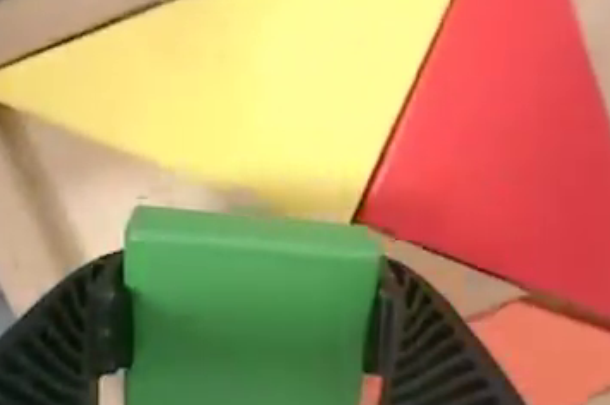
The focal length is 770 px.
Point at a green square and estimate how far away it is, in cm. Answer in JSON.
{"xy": [251, 308], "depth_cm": 11.5}
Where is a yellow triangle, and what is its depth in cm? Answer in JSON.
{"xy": [267, 81], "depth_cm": 13.2}
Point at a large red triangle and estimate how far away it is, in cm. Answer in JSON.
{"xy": [500, 174], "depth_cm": 13.9}
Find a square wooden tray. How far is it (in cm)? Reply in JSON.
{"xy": [45, 199], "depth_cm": 13.9}
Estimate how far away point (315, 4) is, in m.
0.13
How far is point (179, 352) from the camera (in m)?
0.12
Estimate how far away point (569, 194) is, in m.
0.14
